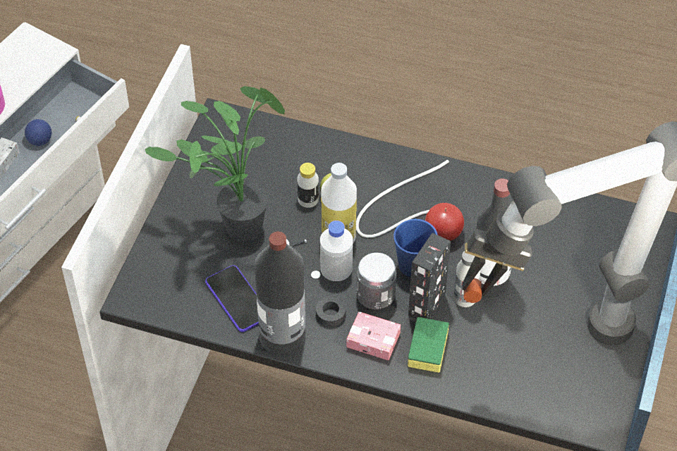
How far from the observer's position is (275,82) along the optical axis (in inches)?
177.04

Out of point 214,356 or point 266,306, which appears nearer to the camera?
point 266,306

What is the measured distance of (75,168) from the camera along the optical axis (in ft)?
13.214

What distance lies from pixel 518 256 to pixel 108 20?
96.64 inches

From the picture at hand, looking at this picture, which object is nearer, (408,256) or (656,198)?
(656,198)

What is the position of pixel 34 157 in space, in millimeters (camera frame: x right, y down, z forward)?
(-755, -169, 3725)

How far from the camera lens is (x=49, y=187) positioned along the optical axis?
3.789 meters

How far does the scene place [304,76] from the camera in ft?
14.805

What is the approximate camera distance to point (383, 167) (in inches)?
122.19

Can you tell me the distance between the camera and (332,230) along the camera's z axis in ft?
9.306

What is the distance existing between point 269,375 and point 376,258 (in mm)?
1111

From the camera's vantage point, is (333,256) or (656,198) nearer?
(656,198)

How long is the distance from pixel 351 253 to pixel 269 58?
177.5 centimetres

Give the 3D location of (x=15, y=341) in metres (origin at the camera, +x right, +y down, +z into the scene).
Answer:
(-0.848, 0.305, 3.938)

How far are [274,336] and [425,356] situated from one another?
28.3 cm

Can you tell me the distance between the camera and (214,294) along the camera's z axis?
2903 mm

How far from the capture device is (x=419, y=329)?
9.262 ft
